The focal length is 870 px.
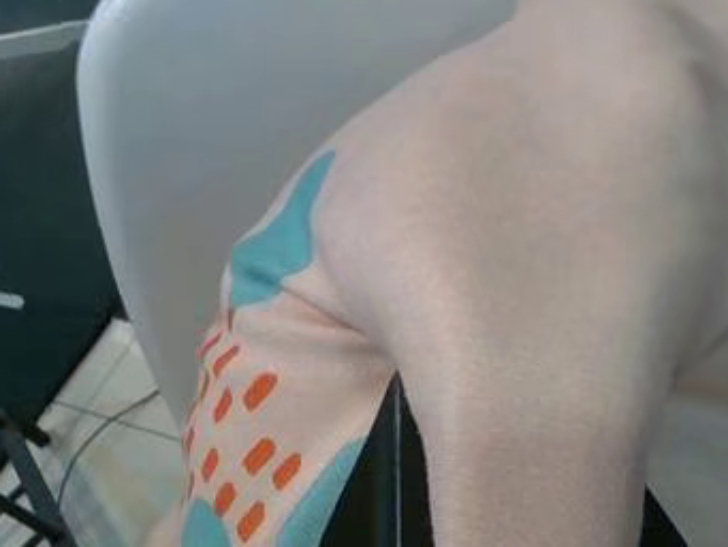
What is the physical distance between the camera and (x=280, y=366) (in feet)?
0.49

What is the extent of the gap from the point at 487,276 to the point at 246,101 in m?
0.32

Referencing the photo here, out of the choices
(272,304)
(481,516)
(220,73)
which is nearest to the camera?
(481,516)

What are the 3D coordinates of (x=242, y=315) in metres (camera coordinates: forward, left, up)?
(0.160, 0.022, -0.008)

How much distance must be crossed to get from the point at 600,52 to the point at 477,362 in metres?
0.06

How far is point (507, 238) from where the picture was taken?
8.1 cm

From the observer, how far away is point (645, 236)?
82mm

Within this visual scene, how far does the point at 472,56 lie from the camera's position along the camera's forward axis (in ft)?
0.41

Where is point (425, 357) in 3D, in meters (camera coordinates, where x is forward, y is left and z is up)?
(0.075, -0.005, -0.007)

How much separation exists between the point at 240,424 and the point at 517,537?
95 millimetres

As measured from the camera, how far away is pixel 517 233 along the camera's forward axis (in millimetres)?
82

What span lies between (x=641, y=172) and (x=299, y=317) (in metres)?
0.07

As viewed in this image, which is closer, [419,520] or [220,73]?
[419,520]

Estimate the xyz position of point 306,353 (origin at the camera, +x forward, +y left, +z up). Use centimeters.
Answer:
(14.4, 0.9, -1.3)

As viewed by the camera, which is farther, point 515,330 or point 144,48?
point 144,48

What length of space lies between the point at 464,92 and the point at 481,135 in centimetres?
1.5

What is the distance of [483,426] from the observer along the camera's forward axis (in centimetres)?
6.9

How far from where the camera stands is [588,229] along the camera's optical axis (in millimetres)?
82

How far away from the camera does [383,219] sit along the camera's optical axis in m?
0.09

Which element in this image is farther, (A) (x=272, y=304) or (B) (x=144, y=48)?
(B) (x=144, y=48)

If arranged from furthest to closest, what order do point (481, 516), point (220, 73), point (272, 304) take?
point (220, 73), point (272, 304), point (481, 516)

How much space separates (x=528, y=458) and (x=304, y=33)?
0.33 metres

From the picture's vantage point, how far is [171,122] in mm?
389
